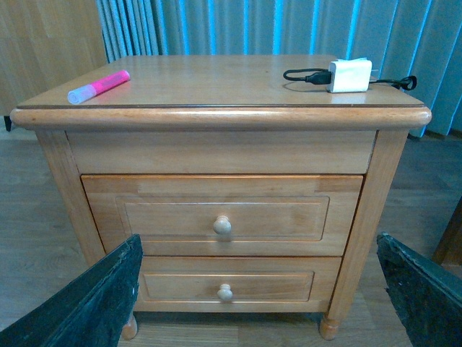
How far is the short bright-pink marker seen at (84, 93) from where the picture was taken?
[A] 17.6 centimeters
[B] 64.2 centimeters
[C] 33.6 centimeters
C
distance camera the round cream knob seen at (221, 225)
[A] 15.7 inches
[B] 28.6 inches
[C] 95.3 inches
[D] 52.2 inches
A
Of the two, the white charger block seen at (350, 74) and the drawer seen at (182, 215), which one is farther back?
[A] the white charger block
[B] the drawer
B
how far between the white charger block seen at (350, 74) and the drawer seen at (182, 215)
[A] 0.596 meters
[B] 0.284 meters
B
